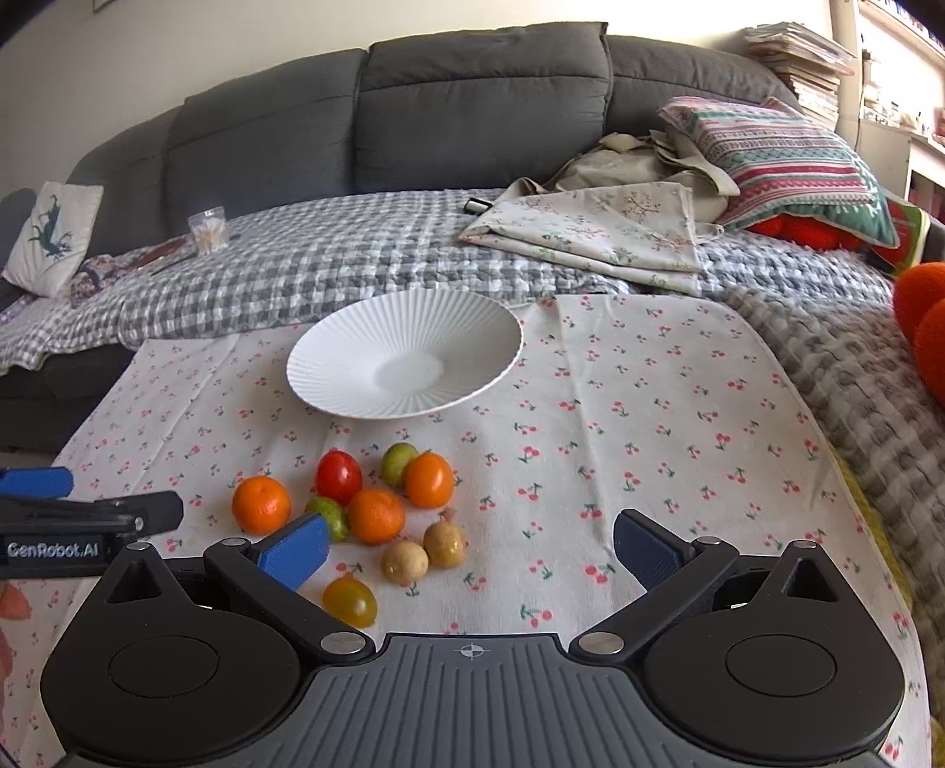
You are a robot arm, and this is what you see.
Is the clustered fruits near x=378, y=514 narrow enough relative to a 0.02 metres gripper opening? Reply YES or NO.
=> NO.
From the camera's view, to reach the clustered fruits near x=378, y=514, which way must the cloth near x=650, y=414 travel horizontally?
=> left
